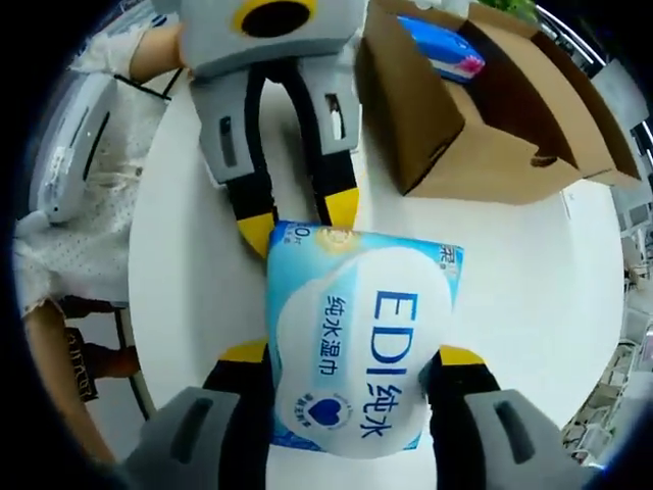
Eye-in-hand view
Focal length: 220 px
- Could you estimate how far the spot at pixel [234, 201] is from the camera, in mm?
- 101 mm
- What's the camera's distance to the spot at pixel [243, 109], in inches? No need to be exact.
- 3 in
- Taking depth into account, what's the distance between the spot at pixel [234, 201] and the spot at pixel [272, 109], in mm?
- 134 mm
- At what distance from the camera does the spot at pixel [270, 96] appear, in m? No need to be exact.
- 0.17 m
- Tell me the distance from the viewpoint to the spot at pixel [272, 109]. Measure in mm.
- 171 mm
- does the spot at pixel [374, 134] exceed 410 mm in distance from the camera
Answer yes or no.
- no
